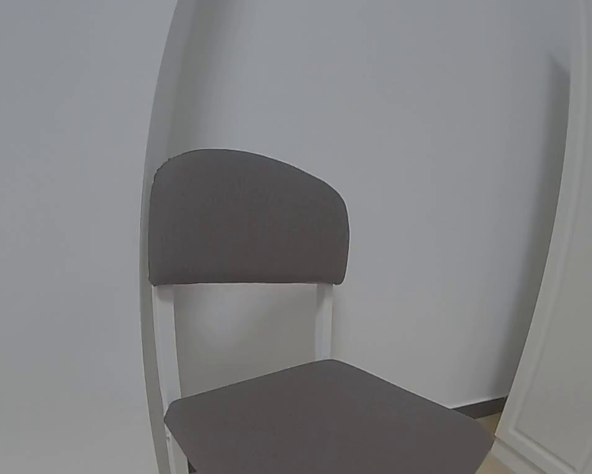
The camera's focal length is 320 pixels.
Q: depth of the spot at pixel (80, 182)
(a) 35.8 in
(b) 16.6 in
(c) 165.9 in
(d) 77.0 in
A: b
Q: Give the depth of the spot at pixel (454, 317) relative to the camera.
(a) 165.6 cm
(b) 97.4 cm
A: b
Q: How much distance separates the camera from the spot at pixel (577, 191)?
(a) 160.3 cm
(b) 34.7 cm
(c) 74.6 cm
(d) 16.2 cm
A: c
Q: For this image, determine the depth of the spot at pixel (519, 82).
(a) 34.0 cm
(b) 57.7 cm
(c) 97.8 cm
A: c
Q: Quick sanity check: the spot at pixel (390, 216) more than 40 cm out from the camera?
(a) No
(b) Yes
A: b
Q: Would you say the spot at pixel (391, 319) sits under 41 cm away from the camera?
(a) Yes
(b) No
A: b
